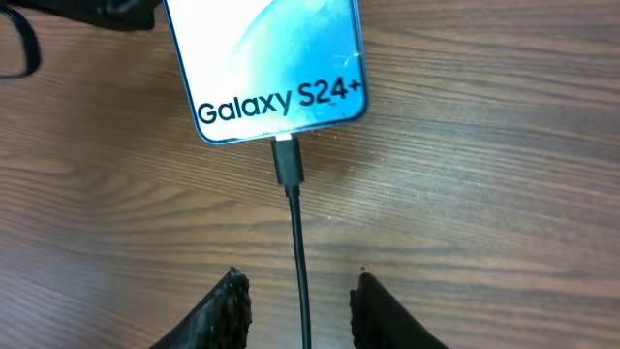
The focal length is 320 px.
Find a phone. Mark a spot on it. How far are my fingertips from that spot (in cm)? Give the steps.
Where the fingertips would meet: pixel (306, 288), depth ≈ 9.5 cm
Phone: pixel (269, 52), depth ≈ 11.8 cm
Ahead = object depth - fingertip depth = 11.8 - 9.5 = 2.3 cm
Right of the fingertips ≈ -1.4 cm
Down from the fingertips ≈ -8.0 cm
Distance = √(ahead² + right² + down²) = √(2.3² + (-1.4)² + (-8.0)²) = 8.4 cm
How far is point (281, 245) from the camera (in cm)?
25.5
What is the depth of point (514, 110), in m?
0.227
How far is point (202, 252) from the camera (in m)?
0.271
